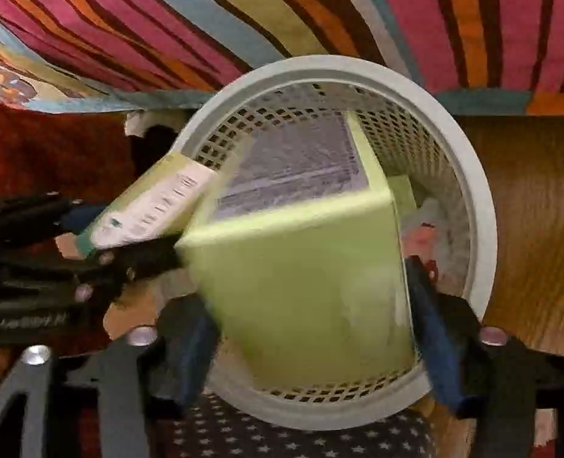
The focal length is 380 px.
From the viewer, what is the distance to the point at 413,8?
0.158 metres

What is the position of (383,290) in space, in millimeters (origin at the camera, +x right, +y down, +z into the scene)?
(26, 16, 93)

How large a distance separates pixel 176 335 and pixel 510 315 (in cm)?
38.1

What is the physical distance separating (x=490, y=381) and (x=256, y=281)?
6.1 cm

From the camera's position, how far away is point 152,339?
8.4 cm

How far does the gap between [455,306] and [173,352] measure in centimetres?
7.3

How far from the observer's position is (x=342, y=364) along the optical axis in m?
0.108

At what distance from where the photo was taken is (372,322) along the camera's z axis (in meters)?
0.098

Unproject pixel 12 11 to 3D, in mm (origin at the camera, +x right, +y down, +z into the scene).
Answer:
(-262, -187, 236)

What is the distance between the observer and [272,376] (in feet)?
0.373

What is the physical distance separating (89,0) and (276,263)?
25.4cm

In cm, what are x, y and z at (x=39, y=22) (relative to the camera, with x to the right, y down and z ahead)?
(-23.3, -17.7, 25.3)

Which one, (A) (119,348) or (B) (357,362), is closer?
(A) (119,348)

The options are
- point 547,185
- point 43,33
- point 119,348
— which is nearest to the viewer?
point 119,348

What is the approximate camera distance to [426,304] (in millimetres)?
97

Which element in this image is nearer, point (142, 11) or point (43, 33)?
point (142, 11)

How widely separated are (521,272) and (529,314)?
49 mm

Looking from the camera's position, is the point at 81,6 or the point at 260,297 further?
the point at 81,6

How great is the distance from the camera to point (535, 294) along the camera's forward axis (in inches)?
13.15

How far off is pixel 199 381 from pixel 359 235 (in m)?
0.055

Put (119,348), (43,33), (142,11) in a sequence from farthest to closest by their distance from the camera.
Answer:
1. (43,33)
2. (142,11)
3. (119,348)

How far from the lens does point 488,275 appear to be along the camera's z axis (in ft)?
0.613

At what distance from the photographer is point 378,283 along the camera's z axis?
3.63 inches
